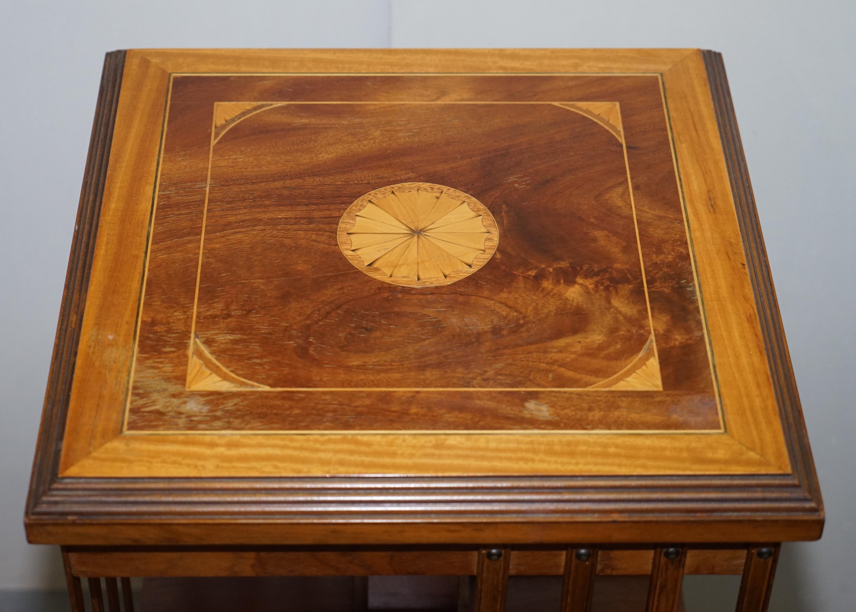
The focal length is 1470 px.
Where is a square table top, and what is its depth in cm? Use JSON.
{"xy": [423, 295], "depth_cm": 98.0}
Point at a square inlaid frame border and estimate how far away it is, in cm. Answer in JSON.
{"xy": [422, 450], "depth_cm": 90.0}
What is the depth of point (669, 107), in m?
1.09
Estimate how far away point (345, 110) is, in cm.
108.5
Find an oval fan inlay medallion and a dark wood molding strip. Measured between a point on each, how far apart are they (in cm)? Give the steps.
Oval fan inlay medallion: at (417, 234), depth ≈ 101.6 cm
Dark wood molding strip: at (763, 283), depth ≈ 98.1 cm
Difference across the image ≈ 23.5 cm
Depth difference = 101.6 − 98.1 = 3.5 cm
Straight-line distance = √(difference across the image² + depth difference²) = √(23.5² + 3.5²) = 23.8 cm
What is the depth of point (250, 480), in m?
0.88
